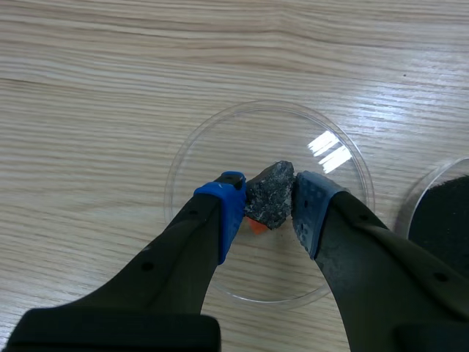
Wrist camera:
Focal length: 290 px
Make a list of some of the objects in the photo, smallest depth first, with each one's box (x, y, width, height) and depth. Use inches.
1. black powder: [409, 175, 60, 103]; 5.0 in
2. clear container: [394, 157, 75, 81]; 5.2 in
3. clear petri dish: [165, 100, 209, 209]; 5.4 in
4. orange piece: [247, 218, 22, 17]; 5.5 in

